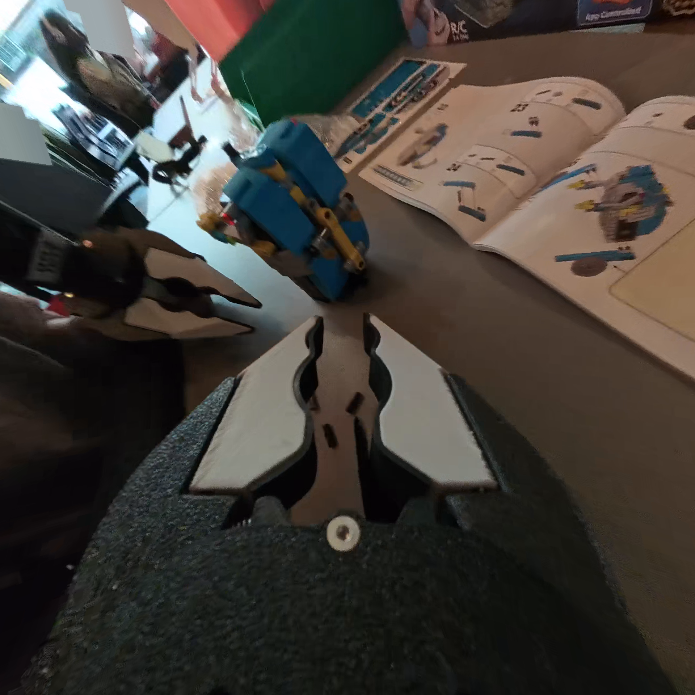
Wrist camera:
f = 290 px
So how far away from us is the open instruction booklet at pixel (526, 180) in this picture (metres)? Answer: It's roughly 0.203 m from the lens.
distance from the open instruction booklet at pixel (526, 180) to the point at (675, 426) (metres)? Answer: Roughly 0.170 m.
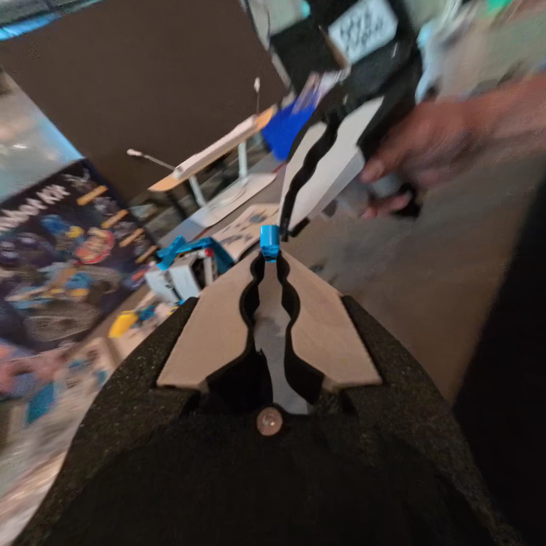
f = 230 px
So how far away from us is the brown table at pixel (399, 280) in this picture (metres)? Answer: It's roughly 0.226 m from the lens.
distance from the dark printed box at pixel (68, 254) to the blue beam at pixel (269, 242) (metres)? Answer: Roughly 0.411 m.
